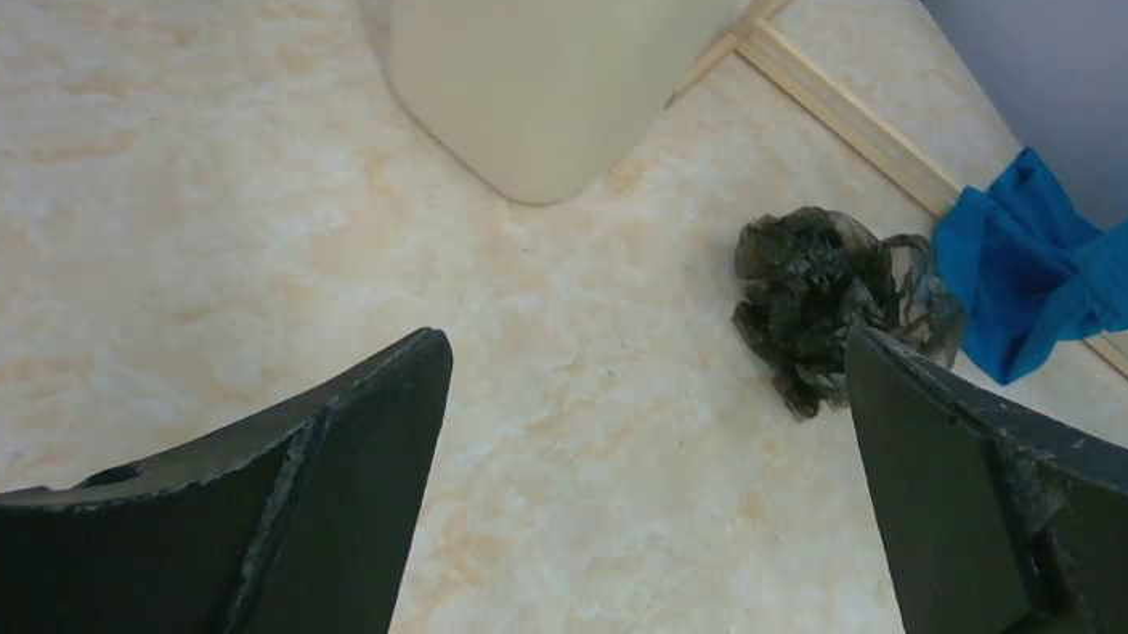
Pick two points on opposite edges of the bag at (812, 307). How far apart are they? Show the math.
Physical size ≈ 14.9 cm
Edge pixels: (740, 334), (932, 263)
Size in the image = √((932 − 740)² + (334 − 263)²) = 205 px
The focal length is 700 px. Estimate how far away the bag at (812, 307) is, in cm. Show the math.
Depth = focal length × physical size / size in the image = 700 × 14.9 / 205 = 50.9 cm
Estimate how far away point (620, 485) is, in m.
0.451
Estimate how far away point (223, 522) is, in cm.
7.0
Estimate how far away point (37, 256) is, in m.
0.392
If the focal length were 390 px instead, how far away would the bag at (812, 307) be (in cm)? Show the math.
Depth = focal length × physical size / size in the image = 390 × 14.9 / 205 = 28.3 cm
